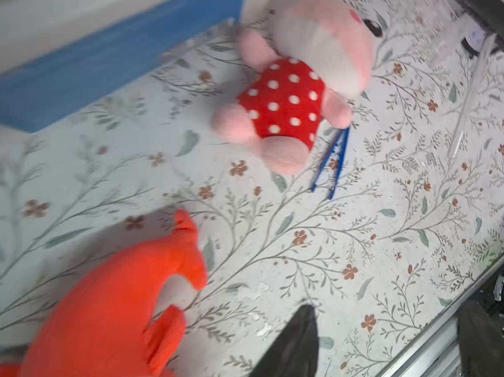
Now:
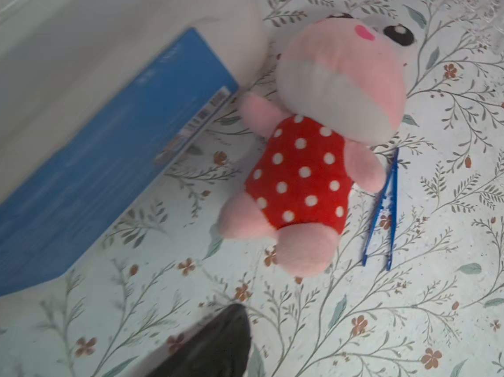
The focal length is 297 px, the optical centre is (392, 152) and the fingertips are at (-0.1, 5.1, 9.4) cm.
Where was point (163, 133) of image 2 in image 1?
[183, 37]
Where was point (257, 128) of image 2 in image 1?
[251, 59]
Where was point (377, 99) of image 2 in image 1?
[356, 65]
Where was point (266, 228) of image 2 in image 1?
[251, 135]
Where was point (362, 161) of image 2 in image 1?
[337, 104]
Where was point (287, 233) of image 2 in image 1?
[273, 140]
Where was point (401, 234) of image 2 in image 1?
[343, 176]
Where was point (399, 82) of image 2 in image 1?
[370, 60]
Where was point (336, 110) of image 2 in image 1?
[325, 63]
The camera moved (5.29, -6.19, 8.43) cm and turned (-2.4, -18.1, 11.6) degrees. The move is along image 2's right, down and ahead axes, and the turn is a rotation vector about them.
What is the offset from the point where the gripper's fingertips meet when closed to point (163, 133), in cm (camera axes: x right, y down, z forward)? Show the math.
Match in image 1: (183, 37)
Lens distortion: small
Without the rotation = (183, 37) rotated by (2.4, 18.1, -11.6) degrees = (283, 71)
Parallax in x = 283 − 163 = 120 px
Pixels from centre = 283 − 392 = -109 px
Depth = (focal length × move right − pixels from centre × move ahead) ÷ parallax = (297 × 5.29 − (-109) × 8.43) ÷ 120 = (1571.13 − (-918.87)) ÷ 120 = 2490 ÷ 120 = 20.8 cm
Right of the camera = (x − centre x) × depth ÷ focal length = (163 − 392) × 20.8 ÷ 297 = -16.0 cm
Down from the camera = (y − centre y) × depth ÷ focal length = (133 − 152) × 20.8 ÷ 297 = -1.3 cm
Offset = (right, down, depth) − fingertips = (-16.0, -1.3, 20.8) − (-0.1, 5.1, 9.4) = (-15.9, -6.4, 11.4) cm
Between the fingers? no
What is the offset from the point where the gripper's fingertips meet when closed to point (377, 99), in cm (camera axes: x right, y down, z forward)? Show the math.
Match in image 1: (356, 65)
Lens distortion: small
Without the rotation = (356, 65) rotated by (2.4, 18.1, -11.6) degrees = (432, 51)
Parallax in x = 432 − 377 = 55 px
Pixels from centre = 432 − 392 = 40 px
Depth = (focal length × move right − pixels from centre × move ahead) ÷ parallax = (297 × 5.29 − 40 × 8.43) ÷ 55 = (1571.13 − 337.2) ÷ 55 = 1233.93 ÷ 55 = 22.4 cm
Right of the camera ≈ -1.2 cm
Down from the camera ≈ -3.7 cm
Offset = (right, down, depth) − fingertips = (-1.2, -3.7, 22.4) − (-0.1, 5.1, 9.4) = (-1.1, -8.8, 13.0) cm
Between the fingers? no
